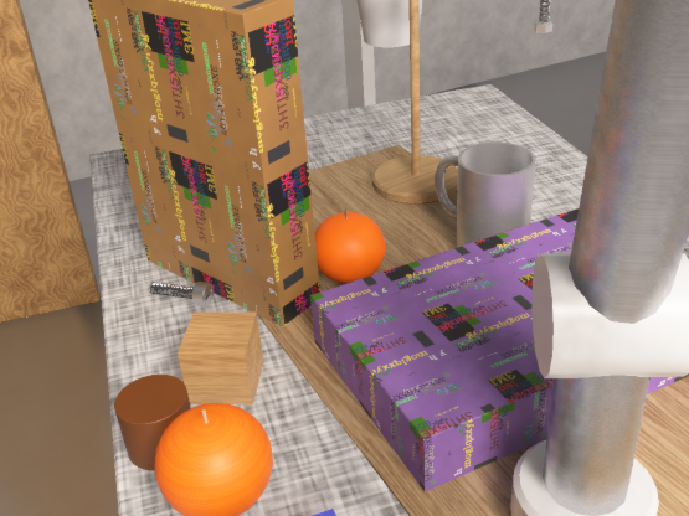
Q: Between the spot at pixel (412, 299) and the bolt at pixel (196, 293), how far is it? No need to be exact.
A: Somewhere around 21 centimetres.
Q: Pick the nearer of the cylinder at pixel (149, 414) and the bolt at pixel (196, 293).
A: The cylinder is closest.
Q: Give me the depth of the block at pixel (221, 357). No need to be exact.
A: Around 62 centimetres.
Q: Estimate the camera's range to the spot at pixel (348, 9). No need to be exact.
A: It's roughly 211 centimetres from the lens.
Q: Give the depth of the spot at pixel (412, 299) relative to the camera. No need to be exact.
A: About 66 centimetres from the camera.
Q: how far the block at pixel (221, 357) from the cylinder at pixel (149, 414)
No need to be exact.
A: My estimate is 7 centimetres.
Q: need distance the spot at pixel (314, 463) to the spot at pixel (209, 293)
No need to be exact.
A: My estimate is 24 centimetres.
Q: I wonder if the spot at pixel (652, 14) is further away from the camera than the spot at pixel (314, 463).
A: No.
